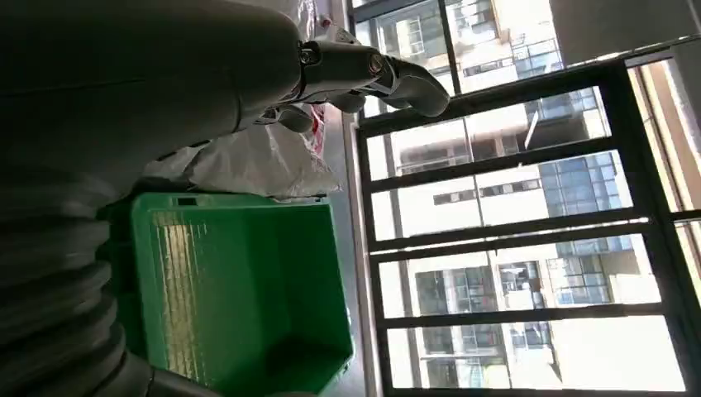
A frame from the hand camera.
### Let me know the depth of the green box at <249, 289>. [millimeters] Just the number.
555

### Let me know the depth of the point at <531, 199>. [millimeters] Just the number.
3069

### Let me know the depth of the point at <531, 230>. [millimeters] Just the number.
3033

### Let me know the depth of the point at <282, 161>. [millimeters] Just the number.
493

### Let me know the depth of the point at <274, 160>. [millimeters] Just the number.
478

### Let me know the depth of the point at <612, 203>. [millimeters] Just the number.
2803

